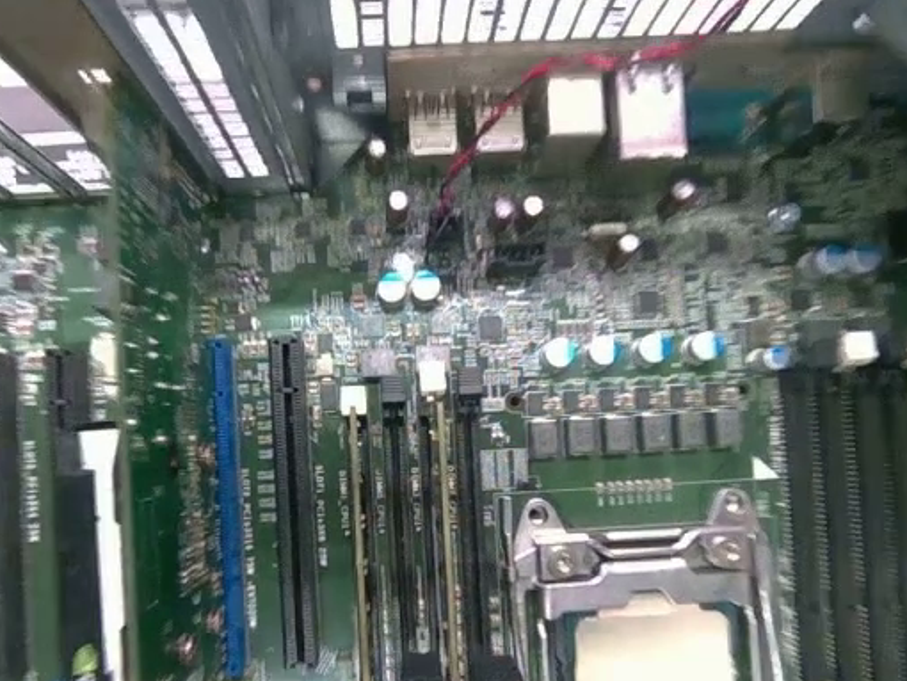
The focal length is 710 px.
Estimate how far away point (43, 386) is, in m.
0.198
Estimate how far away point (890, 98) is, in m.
0.205
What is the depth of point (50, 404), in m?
0.195
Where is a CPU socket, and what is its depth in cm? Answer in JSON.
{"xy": [646, 639], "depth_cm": 19.2}
